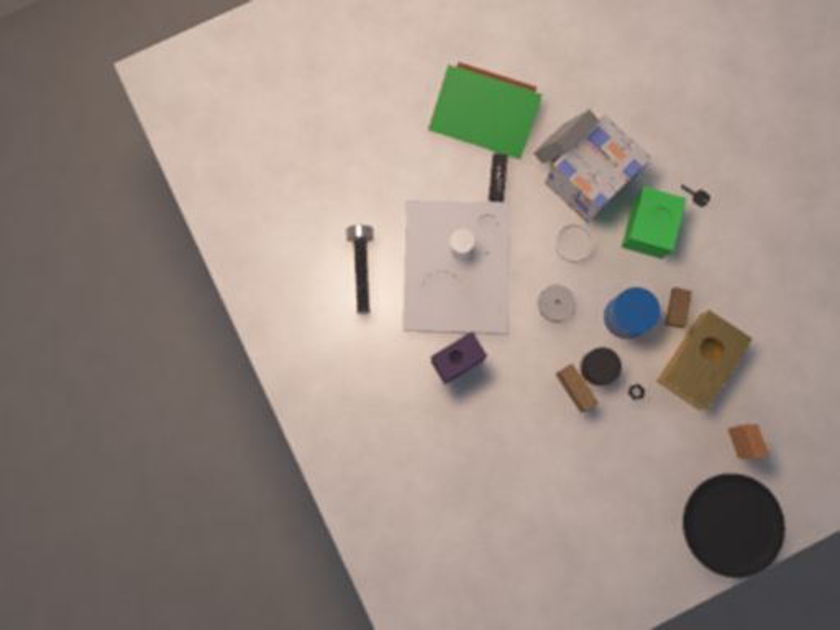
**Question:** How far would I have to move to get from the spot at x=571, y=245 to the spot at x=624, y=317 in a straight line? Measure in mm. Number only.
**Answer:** 135

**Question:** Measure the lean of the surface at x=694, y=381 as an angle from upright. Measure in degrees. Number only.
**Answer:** 90

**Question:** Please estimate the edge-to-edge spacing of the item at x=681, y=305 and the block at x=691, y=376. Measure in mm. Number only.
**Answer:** 9

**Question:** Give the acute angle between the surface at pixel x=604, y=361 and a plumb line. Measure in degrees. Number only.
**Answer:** 90

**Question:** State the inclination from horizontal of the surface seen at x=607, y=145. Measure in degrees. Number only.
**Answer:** 0

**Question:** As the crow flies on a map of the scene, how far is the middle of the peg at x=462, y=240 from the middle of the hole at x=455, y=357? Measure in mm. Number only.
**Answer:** 155

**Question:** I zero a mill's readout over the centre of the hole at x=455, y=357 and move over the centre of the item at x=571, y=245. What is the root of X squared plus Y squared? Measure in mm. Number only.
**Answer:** 232

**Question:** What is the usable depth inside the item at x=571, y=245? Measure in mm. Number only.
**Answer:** 8

